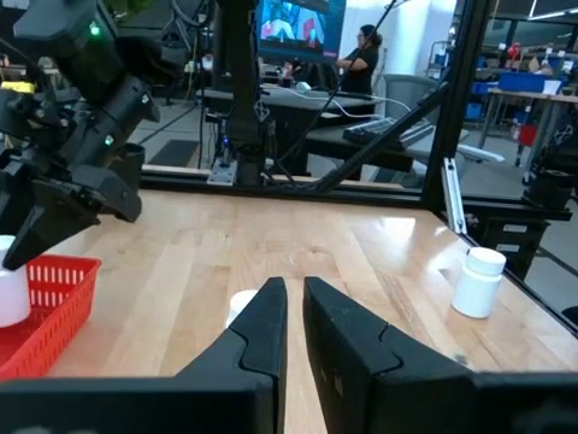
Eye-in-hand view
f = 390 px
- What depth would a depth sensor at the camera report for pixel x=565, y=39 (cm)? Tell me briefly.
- Looks like 392.0 centimeters.
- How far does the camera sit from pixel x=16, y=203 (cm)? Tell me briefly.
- Depth: 31.9 centimeters.
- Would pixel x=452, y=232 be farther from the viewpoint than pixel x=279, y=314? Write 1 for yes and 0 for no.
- 1
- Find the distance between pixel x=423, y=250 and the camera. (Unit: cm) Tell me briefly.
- Looks like 60.3 centimeters.
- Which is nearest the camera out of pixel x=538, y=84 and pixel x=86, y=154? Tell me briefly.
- Pixel x=86, y=154, by the look of it.
